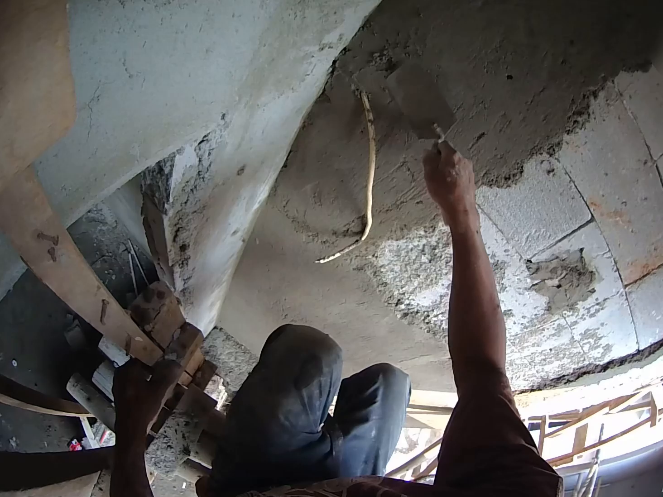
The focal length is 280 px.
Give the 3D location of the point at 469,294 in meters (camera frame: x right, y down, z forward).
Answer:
(0.179, 0.060, 0.329)

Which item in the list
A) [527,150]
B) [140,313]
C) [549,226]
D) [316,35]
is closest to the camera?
[140,313]

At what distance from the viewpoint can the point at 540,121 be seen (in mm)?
338

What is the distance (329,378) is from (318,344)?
0.180 feet

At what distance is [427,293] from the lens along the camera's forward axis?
0.766m

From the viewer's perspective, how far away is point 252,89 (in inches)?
12.38

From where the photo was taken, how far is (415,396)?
133.7cm

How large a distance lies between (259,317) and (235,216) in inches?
37.61

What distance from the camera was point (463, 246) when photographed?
1.112 feet

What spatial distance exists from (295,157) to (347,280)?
0.414m

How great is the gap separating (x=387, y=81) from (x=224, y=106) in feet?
0.994

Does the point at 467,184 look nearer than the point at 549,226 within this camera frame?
Yes

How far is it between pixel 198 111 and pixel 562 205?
632 millimetres

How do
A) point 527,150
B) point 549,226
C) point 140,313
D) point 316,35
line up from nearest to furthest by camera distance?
1. point 140,313
2. point 316,35
3. point 527,150
4. point 549,226

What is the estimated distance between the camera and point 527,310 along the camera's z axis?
23.84 inches

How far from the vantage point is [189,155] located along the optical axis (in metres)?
0.338

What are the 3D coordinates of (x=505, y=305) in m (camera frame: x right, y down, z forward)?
(0.468, 0.154, 0.636)

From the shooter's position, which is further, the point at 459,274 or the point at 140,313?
the point at 459,274

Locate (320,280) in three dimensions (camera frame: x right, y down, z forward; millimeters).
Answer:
(-36, 110, 948)

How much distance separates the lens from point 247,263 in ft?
3.696

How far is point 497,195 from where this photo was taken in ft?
1.583

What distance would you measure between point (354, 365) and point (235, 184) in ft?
3.570

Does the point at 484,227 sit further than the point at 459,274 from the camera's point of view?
Yes
